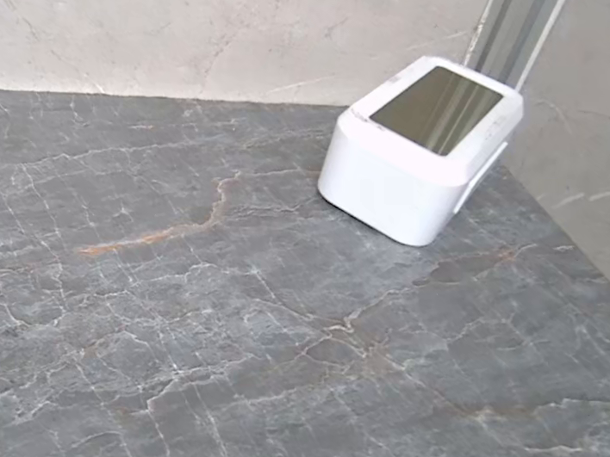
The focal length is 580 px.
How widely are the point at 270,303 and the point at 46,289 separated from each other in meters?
0.106

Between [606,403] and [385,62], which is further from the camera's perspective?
[385,62]

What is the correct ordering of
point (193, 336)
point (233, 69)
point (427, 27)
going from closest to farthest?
point (193, 336) < point (233, 69) < point (427, 27)

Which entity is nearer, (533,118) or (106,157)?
(106,157)

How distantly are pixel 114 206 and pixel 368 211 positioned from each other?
0.142m

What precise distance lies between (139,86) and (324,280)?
23.0 centimetres

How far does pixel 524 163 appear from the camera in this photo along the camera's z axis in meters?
0.520

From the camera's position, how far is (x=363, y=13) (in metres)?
0.477

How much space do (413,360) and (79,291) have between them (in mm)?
158

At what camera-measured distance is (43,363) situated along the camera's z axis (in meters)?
0.217

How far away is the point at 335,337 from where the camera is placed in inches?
10.76

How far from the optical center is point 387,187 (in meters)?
0.337

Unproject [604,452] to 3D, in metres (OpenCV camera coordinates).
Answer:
(0.122, 0.090, 0.260)

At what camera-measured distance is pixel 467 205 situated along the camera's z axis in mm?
396

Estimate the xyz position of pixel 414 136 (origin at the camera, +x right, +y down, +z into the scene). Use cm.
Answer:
(5.4, -4.3, 34.1)

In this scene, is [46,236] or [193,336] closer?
[193,336]

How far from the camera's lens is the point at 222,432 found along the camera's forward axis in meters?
0.215

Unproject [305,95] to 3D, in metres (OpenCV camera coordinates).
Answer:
(-0.006, -0.094, 0.490)

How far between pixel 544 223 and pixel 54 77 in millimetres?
342

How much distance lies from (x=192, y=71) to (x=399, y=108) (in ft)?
0.557

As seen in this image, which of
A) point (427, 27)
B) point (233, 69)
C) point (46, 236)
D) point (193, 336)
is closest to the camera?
point (193, 336)

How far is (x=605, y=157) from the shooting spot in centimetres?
46.1

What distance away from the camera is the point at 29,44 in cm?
40.1
